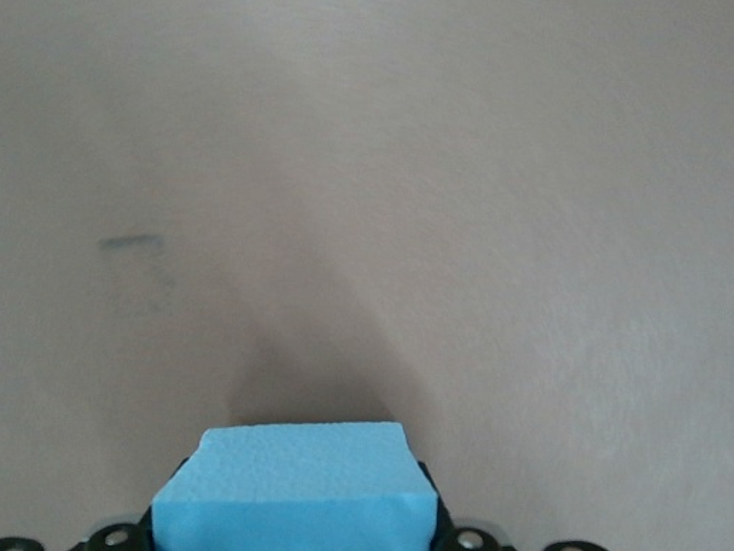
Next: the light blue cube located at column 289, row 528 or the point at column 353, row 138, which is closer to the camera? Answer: The light blue cube located at column 289, row 528, I think.
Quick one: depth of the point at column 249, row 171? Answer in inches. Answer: Approximately 6 in.
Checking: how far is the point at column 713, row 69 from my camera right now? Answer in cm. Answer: The camera is 16 cm from the point at column 713, row 69.
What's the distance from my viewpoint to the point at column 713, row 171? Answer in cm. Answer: Approximately 16 cm.
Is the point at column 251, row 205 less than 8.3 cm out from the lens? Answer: no
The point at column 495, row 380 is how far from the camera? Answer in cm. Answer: It's roughly 17 cm from the lens.
